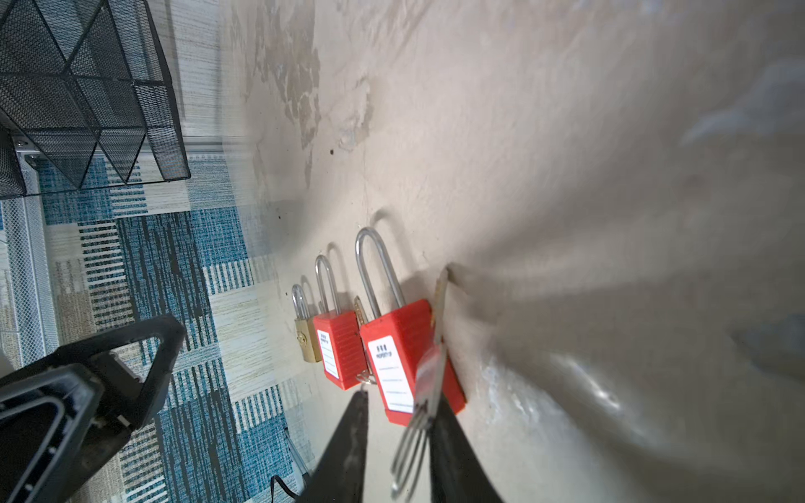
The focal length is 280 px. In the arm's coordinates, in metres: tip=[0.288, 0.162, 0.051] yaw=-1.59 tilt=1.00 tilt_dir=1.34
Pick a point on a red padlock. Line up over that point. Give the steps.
Red padlock: pixel (398, 336)
Where the gripper would land: (469, 367)
Error right in the image ≈ -0.020 m
Error up in the image ≈ 0.010 m
Image right, in the arm's axes = (cos(yaw), sin(yaw)) = (cos(-1.59), sin(-1.59)) = (-0.019, -1.000)
Image up, in the arm's axes = (-sin(yaw), cos(yaw)) = (1.000, -0.019)
Move = error right × image right + error up × image up = -0.020 × (-0.019, -1.000) + 0.010 × (1.000, -0.019) = (0.010, 0.020) m
Target = tip + move = (0.288, 0.162) + (0.010, 0.020) = (0.298, 0.182) m
Length of the move = √(0.010² + 0.020²) = 0.022 m
Lined up before moving (within 0.02 m)? 0.022 ≥ 0.02, so no
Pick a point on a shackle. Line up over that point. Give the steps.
Shackle: pixel (367, 233)
Where the gripper would land: (469, 367)
Error right in the image ≈ -0.066 m
Error up in the image ≈ 0.040 m
Image right, in the arm's axes = (cos(yaw), sin(yaw)) = (cos(-1.59), sin(-1.59)) = (-0.019, -1.000)
Image up, in the arm's axes = (-sin(yaw), cos(yaw)) = (1.000, -0.019)
Move = error right × image right + error up × image up = -0.066 × (-0.019, -1.000) + 0.040 × (1.000, -0.019) = (0.041, 0.065) m
Target = tip + move = (0.288, 0.162) + (0.041, 0.065) = (0.329, 0.227) m
Length of the move = √(0.041² + 0.065²) = 0.077 m
Lined up before moving (within 0.02 m)? 0.077 ≥ 0.02, so no
